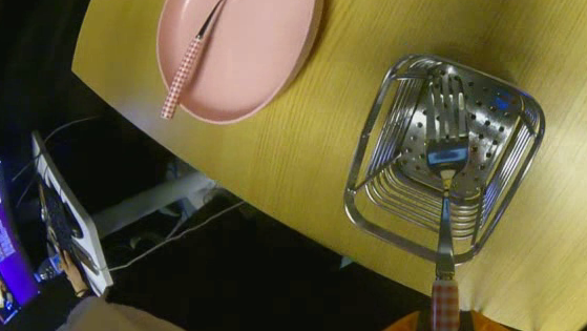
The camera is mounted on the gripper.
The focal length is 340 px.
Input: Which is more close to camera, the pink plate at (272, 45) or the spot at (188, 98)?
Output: pink plate at (272, 45)
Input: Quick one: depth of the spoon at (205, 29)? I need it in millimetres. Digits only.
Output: 311
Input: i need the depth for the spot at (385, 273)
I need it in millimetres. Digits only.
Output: 295
